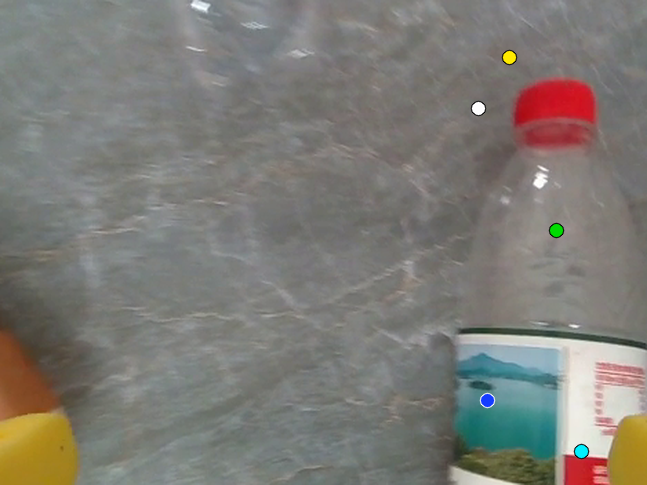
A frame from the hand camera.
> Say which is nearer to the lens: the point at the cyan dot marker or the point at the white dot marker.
the point at the cyan dot marker
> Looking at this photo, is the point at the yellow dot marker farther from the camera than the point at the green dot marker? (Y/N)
Y
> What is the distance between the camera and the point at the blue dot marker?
0.177 metres
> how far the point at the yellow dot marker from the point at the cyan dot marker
0.182 metres
